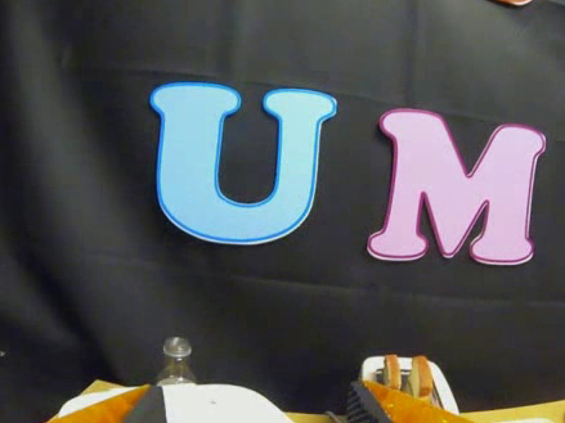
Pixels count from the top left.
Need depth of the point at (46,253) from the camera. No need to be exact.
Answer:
Roughly 27 in
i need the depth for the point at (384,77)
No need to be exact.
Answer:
Roughly 28 in
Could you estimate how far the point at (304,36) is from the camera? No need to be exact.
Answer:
Roughly 28 in
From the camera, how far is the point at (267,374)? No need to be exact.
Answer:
Roughly 29 in
